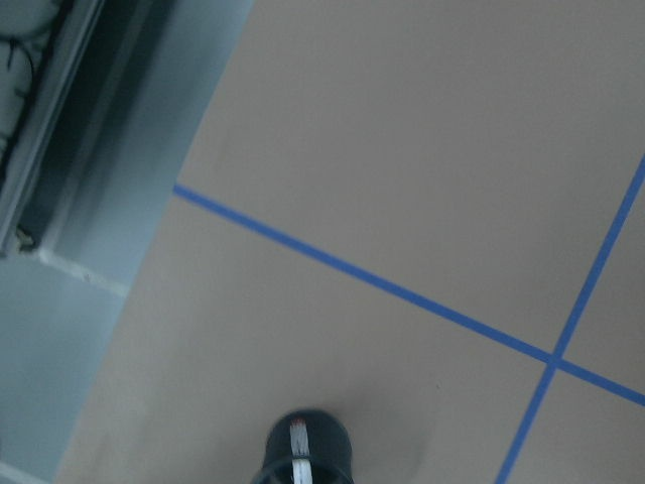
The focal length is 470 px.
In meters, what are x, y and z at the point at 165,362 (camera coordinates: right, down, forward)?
(-0.154, 0.117, 0.460)

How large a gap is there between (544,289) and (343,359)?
0.21m

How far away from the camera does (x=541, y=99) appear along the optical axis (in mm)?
444

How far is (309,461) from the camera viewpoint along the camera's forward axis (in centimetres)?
36.3

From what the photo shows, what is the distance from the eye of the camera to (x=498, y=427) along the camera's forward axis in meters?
0.46

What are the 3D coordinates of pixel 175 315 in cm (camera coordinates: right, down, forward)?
(-14.4, 7.0, 45.8)

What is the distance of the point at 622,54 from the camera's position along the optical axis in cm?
44.0

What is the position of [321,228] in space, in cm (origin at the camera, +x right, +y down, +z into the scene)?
(-0.1, -1.5, 45.2)

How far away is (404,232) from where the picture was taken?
0.45m

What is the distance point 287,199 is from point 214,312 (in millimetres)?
132

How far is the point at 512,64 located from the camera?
44.2 centimetres

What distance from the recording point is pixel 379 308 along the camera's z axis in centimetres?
45.5

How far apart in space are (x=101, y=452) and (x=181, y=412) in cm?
9.2

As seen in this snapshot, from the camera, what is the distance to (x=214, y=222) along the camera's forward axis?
45.3cm

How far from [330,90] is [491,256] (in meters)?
0.22

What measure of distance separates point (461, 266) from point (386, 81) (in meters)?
0.19

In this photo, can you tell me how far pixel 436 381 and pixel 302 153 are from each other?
0.26 metres

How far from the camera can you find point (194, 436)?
0.46 m
